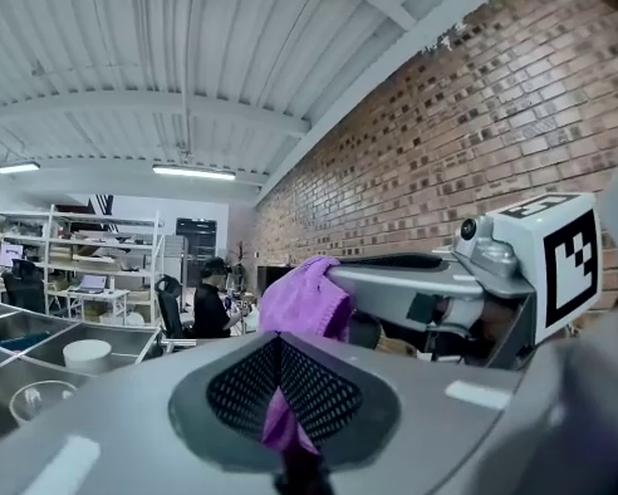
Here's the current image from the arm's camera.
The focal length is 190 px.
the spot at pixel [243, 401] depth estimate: 7.0 cm
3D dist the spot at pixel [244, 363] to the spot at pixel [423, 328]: 11.6 cm
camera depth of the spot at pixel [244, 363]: 7.3 cm
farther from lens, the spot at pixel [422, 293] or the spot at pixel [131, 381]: The spot at pixel [422, 293]
